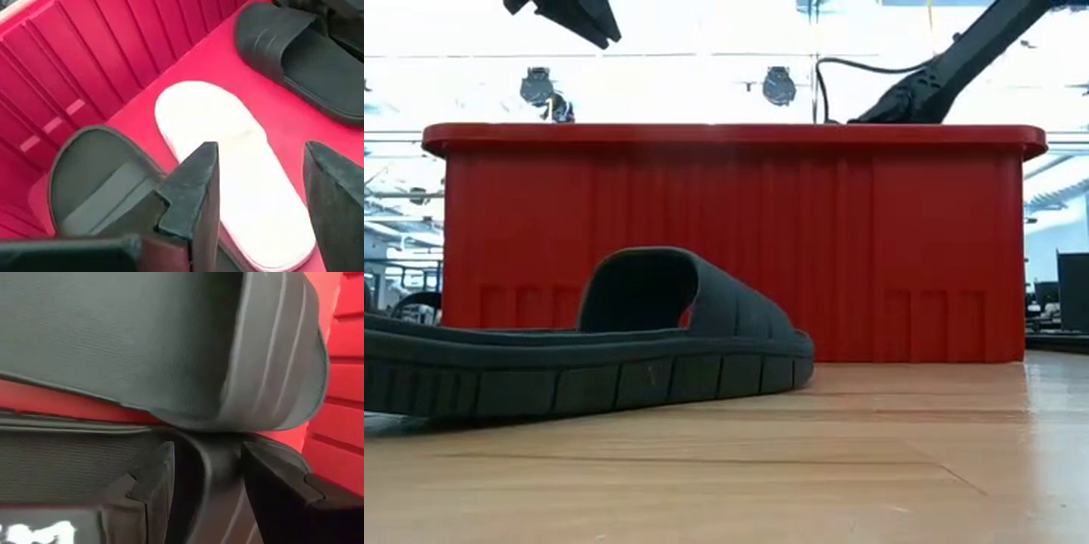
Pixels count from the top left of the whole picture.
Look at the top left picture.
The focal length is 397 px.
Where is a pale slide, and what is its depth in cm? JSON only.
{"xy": [235, 166], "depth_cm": 41.8}
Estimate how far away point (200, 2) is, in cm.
52.4
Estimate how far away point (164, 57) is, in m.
0.529
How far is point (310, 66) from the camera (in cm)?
48.8
